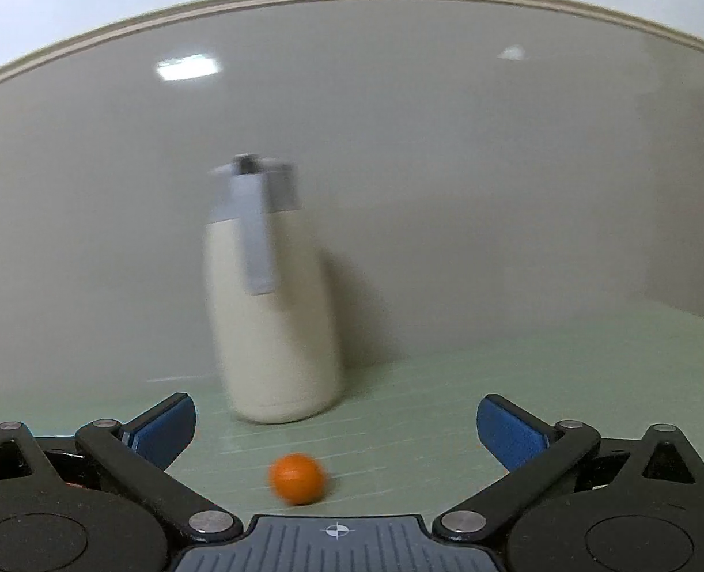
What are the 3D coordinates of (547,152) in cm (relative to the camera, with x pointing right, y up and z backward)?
(30.0, 20.4, -59.2)

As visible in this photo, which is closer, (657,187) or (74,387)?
(74,387)

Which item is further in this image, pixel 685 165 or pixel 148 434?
pixel 685 165

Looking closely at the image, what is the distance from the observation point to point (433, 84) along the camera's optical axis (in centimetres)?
56.0

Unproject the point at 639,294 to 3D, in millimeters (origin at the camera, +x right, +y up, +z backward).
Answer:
(509, -13, -641)

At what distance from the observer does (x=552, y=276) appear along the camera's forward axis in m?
0.610

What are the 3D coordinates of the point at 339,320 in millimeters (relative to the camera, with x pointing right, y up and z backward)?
(-16, -46, -573)

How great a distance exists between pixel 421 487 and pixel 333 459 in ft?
0.286

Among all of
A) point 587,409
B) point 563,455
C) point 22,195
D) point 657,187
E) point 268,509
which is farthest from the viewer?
point 657,187

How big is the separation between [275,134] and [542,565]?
1.843 ft

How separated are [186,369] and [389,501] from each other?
37.8 centimetres

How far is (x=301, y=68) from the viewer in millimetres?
534

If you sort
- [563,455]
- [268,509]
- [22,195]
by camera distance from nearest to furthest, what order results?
[563,455]
[268,509]
[22,195]

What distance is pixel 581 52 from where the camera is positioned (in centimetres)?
58.7

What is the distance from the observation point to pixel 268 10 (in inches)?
20.46

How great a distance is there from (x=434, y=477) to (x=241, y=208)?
26.7cm

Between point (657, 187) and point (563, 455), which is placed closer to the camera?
point (563, 455)

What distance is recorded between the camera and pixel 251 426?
0.421 metres

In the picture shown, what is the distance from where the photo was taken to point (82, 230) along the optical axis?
51.5 centimetres

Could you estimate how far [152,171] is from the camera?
1.710ft

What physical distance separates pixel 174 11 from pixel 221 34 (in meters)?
0.091

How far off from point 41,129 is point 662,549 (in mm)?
728

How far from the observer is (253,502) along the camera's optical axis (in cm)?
28.8
